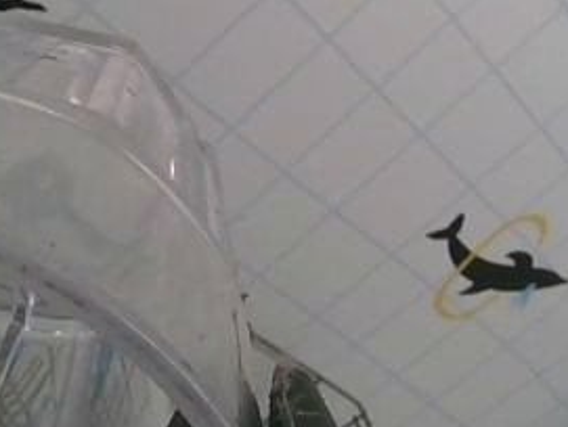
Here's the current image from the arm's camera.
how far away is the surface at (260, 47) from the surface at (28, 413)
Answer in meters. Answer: 0.420 m.
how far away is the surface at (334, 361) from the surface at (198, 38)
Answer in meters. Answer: 0.365 m.
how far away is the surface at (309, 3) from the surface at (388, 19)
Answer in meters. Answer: 0.063 m.
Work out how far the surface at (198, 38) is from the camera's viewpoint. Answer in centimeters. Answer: 53.0 cm.
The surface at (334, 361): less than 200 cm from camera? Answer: Yes.
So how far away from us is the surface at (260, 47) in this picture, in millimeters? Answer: 550 mm.
